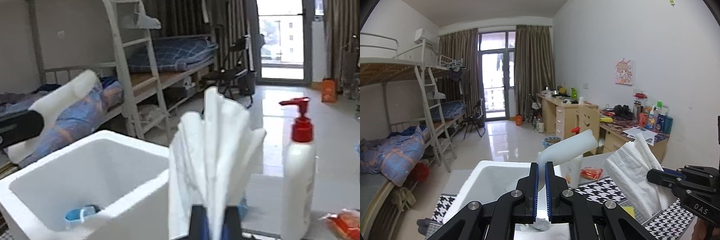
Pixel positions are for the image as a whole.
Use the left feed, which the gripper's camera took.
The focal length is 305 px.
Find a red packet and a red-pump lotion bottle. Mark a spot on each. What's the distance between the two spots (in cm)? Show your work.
Red packet: pixel (352, 226), depth ≈ 38.1 cm
Red-pump lotion bottle: pixel (300, 171), depth ≈ 35.1 cm
Difference in the image plane ≈ 12.3 cm
Depth difference = 38.1 - 35.1 = 3.0 cm
Total distance = sqrt(difference in the image plane^2 + depth difference^2) = sqrt(12.3^2 + 3.0^2) = 12.7 cm
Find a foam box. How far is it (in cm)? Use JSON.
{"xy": [124, 226], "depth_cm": 23.0}
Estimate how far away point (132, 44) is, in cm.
192.1
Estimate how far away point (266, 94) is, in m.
3.634
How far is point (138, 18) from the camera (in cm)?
201.9
